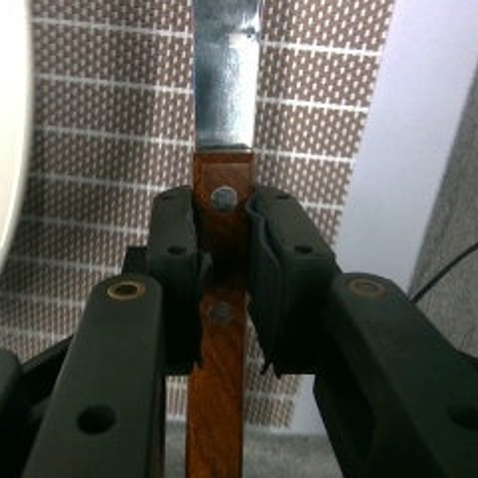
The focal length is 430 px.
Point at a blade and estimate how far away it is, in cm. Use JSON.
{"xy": [228, 18], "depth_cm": 8.8}
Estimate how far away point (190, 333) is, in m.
0.081
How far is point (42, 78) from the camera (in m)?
0.114
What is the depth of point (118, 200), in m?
0.126
